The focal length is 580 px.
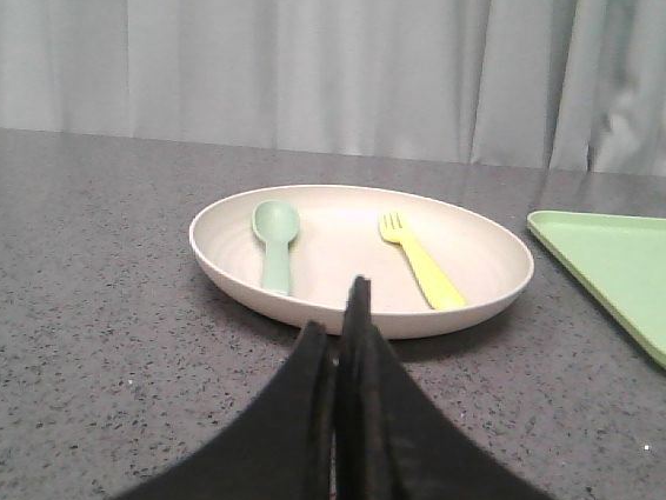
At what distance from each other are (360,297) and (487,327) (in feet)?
0.802

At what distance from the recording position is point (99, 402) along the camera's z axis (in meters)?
0.258

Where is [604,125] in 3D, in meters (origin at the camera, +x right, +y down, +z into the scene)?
(0.368, -0.169, 0.774)

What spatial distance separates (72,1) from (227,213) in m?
0.431

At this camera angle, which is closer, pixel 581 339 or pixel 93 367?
pixel 93 367

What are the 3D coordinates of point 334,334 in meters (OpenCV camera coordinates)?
(0.001, 0.045, 0.307)

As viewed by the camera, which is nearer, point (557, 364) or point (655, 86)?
point (557, 364)

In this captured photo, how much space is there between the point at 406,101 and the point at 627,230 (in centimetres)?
32.6

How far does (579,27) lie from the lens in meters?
0.715

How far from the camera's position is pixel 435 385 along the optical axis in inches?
11.33

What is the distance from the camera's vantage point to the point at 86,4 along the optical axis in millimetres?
683

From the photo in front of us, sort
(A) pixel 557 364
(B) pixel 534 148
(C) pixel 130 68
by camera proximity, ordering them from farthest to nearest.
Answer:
(B) pixel 534 148 → (C) pixel 130 68 → (A) pixel 557 364

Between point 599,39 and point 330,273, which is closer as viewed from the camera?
point 330,273

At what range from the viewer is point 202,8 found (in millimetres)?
689

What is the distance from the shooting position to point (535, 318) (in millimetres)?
365

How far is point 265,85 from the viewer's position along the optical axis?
726 millimetres

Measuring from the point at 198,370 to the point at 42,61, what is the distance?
1.914ft

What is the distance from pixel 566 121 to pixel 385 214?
1.346 feet

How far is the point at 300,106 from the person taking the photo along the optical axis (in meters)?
0.738

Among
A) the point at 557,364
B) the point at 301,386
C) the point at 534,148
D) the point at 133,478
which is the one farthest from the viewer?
the point at 534,148

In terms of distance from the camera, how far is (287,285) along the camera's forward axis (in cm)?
34.4

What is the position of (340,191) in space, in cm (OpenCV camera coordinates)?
(0.7, -5.0, 49.1)

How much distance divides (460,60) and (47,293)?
573mm
